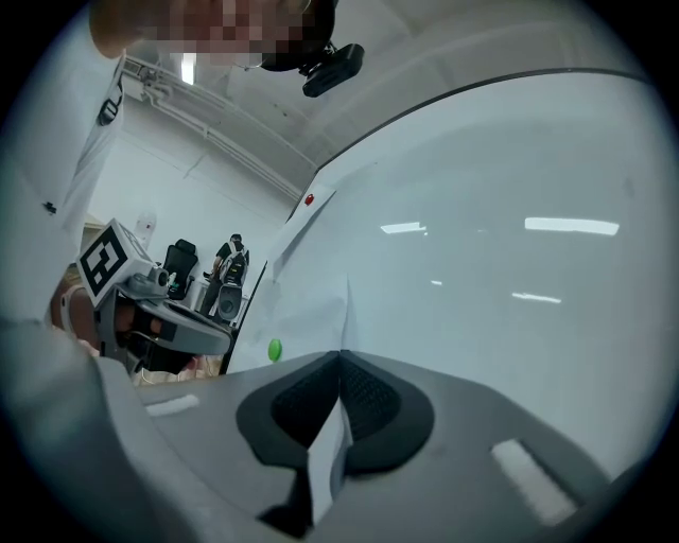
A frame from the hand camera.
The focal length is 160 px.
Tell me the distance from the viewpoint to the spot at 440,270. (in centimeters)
8.6 centimeters
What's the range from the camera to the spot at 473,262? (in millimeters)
73 millimeters
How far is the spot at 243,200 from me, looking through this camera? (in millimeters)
2323 millimeters
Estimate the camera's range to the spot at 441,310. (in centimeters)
7.7 centimeters
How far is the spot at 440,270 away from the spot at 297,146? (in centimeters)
302.7 centimeters
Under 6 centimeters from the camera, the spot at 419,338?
no
